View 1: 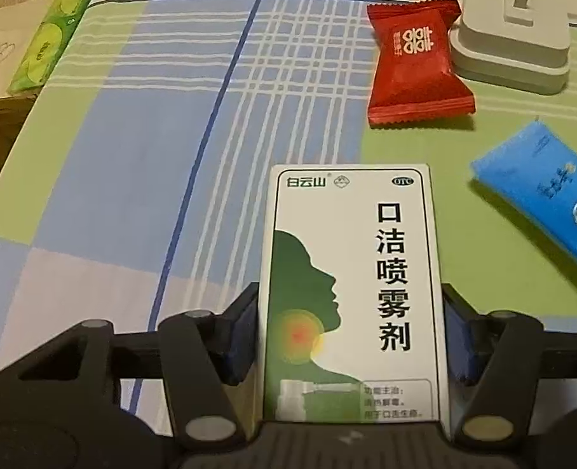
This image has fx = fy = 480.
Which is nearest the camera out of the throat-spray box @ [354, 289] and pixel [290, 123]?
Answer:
the throat-spray box @ [354, 289]
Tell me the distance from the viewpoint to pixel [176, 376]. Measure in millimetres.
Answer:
81 mm
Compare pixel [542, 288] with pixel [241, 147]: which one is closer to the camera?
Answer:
pixel [542, 288]
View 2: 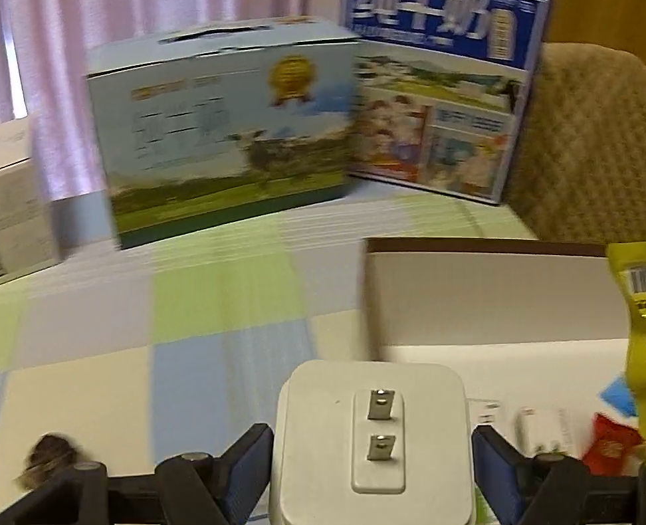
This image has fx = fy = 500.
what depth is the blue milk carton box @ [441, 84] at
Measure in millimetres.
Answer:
539 mm
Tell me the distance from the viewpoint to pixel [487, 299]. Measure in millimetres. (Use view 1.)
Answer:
169 mm
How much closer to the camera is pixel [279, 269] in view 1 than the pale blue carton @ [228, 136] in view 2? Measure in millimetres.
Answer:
351 mm
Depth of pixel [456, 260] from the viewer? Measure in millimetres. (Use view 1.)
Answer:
177 mm
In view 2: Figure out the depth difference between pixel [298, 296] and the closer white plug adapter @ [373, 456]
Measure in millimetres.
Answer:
358 mm
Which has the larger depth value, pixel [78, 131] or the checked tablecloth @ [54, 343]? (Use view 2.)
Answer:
pixel [78, 131]
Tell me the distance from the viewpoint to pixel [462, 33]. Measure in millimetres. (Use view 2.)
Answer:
495 mm
